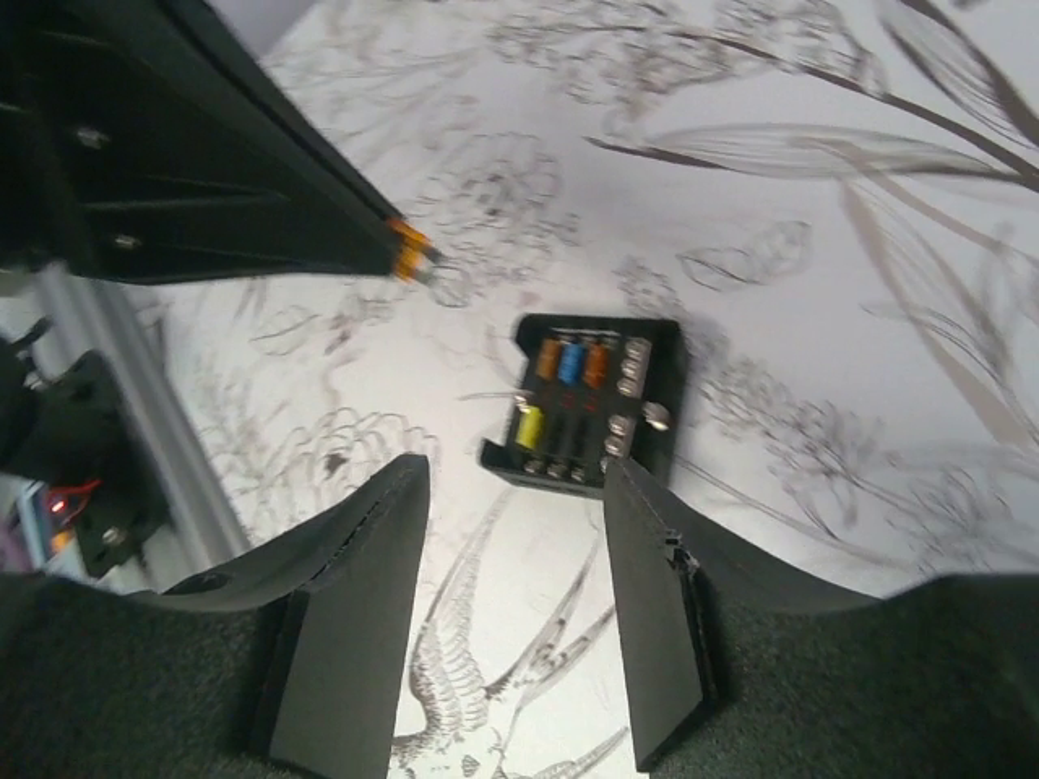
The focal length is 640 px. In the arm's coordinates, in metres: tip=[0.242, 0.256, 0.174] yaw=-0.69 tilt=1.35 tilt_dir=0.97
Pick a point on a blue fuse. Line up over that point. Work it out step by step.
Blue fuse: pixel (572, 364)
Going straight down, the gripper lands at: (653, 584)
Offset right in the image ~ -0.023 m
Offset up in the image ~ 0.100 m
Image right, in the arm's axes = (cos(yaw), sin(yaw)) = (cos(-0.69), sin(-0.69)) = (0.771, -0.637)
Image up, in the arm's axes = (-sin(yaw), cos(yaw)) = (0.637, 0.771)
Move = offset right * image right + offset up * image up = -0.023 * (0.771, -0.637) + 0.100 * (0.637, 0.771) = (0.046, 0.092) m
Target = tip + move = (0.242, 0.256) + (0.046, 0.092) = (0.288, 0.348) m
Length of the move = sqrt(0.046**2 + 0.092**2) = 0.103 m
Lined up to begin with (within 0.02 m)? 0.103 >= 0.02, so no
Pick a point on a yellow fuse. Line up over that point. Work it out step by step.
Yellow fuse: pixel (531, 421)
Going straight down, the gripper lands at: (653, 584)
Offset right in the image ~ -0.045 m
Offset up in the image ~ 0.075 m
Image right, in the arm's axes = (cos(yaw), sin(yaw)) = (cos(-0.69), sin(-0.69)) = (0.771, -0.637)
Image up, in the arm's axes = (-sin(yaw), cos(yaw)) = (0.637, 0.771)
Move = offset right * image right + offset up * image up = -0.045 * (0.771, -0.637) + 0.075 * (0.637, 0.771) = (0.013, 0.086) m
Target = tip + move = (0.242, 0.256) + (0.013, 0.086) = (0.255, 0.342) m
Length of the move = sqrt(0.013**2 + 0.086**2) = 0.087 m
Lined up to begin with (within 0.02 m)? 0.087 >= 0.02, so no
